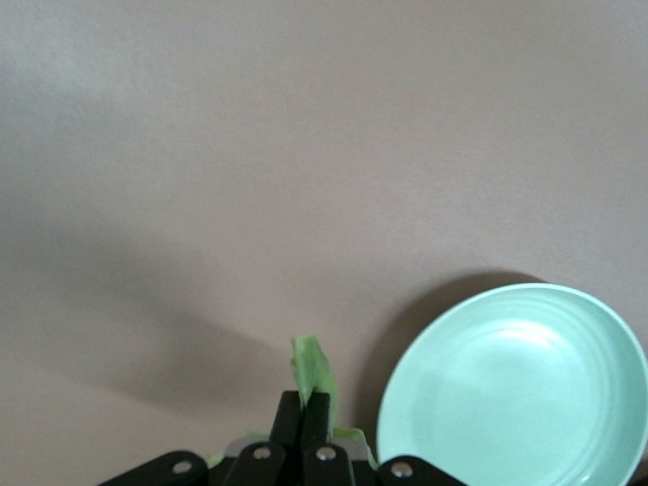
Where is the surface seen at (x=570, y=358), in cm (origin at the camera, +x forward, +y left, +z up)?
(31.1, -17.2, -8.0)

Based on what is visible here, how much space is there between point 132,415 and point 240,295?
0.345 ft

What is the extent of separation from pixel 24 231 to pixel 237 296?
13.1cm

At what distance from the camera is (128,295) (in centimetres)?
28.5

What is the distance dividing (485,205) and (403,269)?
0.229ft

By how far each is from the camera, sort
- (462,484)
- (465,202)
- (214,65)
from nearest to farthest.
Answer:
(462,484) < (214,65) < (465,202)

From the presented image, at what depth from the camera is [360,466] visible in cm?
11.8

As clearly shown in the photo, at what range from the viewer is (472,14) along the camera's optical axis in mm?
288

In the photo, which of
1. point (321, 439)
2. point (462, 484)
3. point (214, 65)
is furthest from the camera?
point (214, 65)

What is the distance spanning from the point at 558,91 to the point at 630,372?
19.6cm

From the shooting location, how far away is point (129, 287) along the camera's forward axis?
284 millimetres

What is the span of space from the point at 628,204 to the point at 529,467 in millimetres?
200

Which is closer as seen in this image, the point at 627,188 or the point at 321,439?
the point at 321,439

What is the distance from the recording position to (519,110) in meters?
0.30

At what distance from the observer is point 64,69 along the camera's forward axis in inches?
10.51

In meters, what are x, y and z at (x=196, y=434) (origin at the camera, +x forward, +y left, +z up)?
(0.299, 0.084, -0.127)

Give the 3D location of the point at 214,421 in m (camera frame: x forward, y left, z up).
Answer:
(0.299, 0.073, -0.118)

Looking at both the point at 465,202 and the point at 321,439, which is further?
the point at 465,202

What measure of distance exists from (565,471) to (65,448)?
34.4 cm

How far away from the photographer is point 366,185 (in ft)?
0.96

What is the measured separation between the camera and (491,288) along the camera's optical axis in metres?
0.31

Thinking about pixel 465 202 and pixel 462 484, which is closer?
pixel 462 484

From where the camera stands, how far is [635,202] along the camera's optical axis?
1.031ft
